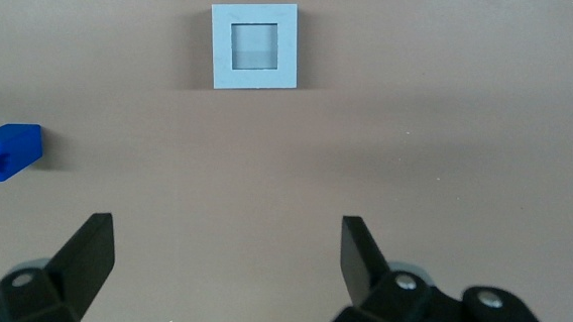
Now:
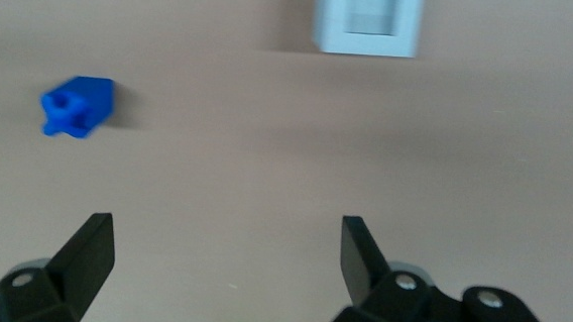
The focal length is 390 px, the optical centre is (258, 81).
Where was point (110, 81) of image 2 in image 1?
[39, 126]
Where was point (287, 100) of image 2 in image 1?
[202, 134]
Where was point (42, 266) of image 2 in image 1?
on the gripper
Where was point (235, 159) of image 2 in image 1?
[160, 194]
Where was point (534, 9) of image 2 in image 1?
[424, 35]
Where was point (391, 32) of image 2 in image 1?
[276, 66]
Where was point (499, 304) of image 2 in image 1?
on the gripper
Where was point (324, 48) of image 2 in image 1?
[215, 85]
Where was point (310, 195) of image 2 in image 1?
[235, 225]
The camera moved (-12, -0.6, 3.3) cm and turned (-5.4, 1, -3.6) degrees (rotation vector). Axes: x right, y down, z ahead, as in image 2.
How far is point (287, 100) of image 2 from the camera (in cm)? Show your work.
Same point in image 1: (202, 134)
Lens distortion: small
With the camera's turn undone = (202, 134) rotated by (5.4, -1, 3.6) degrees = (193, 93)
Parallax in x = 193 − 287 = -94 px
Pixels from centre = 193 − 258 = -65 px
Depth = (focal length × move right − pixels from centre × move ahead) ÷ parallax = (390 × (-12) − (-65) × 3.3) ÷ (-94) = (-4680 − (-214.5)) ÷ (-94) = -4465.5 ÷ (-94) = 47.5 cm
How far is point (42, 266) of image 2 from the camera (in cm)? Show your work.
Same point in image 1: it moves with the camera, so can't triangulate
Estimated depth ≈ 10.2 cm
